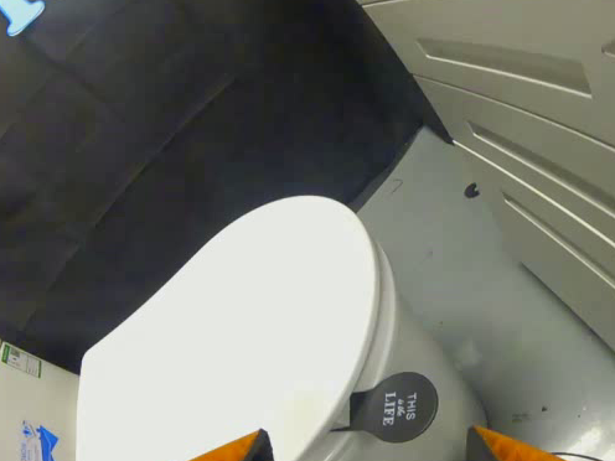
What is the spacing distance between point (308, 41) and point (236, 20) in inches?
8.10

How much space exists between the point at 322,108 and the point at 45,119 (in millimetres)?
731

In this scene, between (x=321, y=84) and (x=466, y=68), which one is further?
(x=321, y=84)

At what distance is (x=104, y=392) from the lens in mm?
382

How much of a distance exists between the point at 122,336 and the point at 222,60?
78.7 cm

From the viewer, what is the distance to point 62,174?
0.863 metres

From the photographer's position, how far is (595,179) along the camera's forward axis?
0.717ft

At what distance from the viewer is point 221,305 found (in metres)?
0.344

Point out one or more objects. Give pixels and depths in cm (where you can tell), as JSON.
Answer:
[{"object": "round black tag", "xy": [398, 407]}, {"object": "toilet", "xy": [337, 387]}, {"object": "floor", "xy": [511, 337], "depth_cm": 56.2}]

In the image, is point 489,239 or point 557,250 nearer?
point 557,250

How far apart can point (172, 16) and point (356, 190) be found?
76.7 cm

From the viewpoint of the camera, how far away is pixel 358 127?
44.28 inches

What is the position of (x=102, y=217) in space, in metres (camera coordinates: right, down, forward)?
(-0.520, -0.049, 0.936)

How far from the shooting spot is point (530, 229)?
423 mm

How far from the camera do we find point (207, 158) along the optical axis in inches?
39.20

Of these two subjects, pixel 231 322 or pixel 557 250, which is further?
pixel 557 250

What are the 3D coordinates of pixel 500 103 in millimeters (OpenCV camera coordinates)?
(143, -117, 275)

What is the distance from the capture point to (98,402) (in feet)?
1.233
